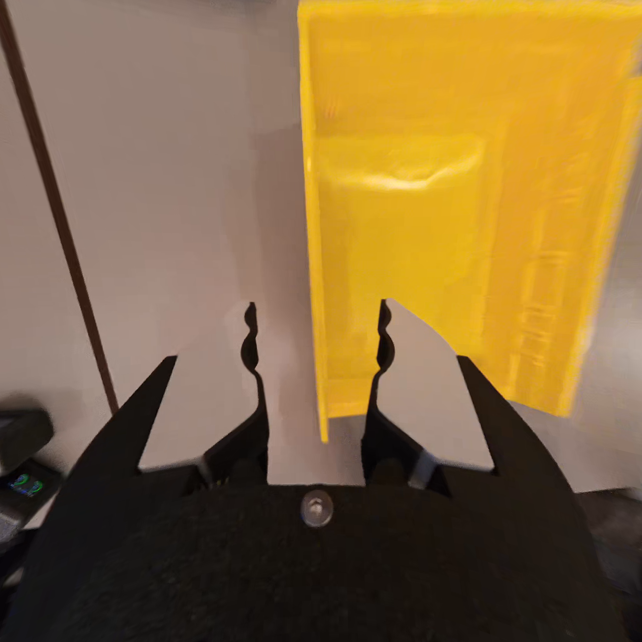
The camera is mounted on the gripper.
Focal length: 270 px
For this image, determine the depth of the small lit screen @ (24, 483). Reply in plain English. The small lit screen @ (24, 483) appears at a camera distance of 12.4 inches.
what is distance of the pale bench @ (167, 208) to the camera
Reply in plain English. The depth of the pale bench @ (167, 208) is 10.0 inches.
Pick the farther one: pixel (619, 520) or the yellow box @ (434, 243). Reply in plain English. Of pixel (619, 520) and the yellow box @ (434, 243), the camera is farther from pixel (619, 520).
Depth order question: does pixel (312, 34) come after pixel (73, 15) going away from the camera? no
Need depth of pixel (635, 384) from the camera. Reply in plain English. The range from the camera to pixel (635, 384) is 14.1 inches.
